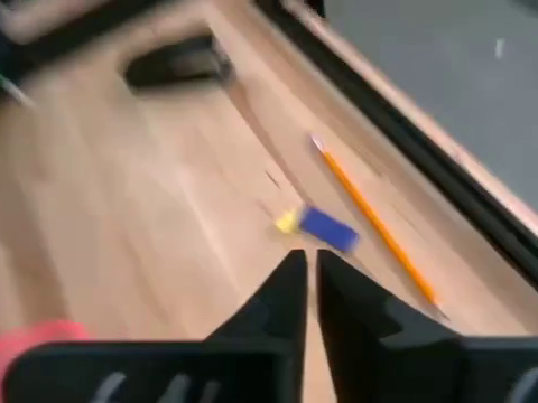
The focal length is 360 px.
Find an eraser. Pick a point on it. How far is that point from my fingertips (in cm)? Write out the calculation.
Where the fingertips would meet: at (314, 263), depth: about 10.9 cm
Eraser: at (321, 225), depth: about 29.6 cm
Forward = object depth - fingertip depth = 29.6 - 10.9 = 18.7 cm
Right of the fingertips: about 2.3 cm
Down from the fingertips: about 0.1 cm
Distance = sqrt(forward^2 + right^2 + down^2) = sqrt(18.7^2 + 2.3^2 + 0.1^2) = 18.8 cm
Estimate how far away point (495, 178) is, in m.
0.287
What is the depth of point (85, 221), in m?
0.344
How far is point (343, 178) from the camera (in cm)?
31.0
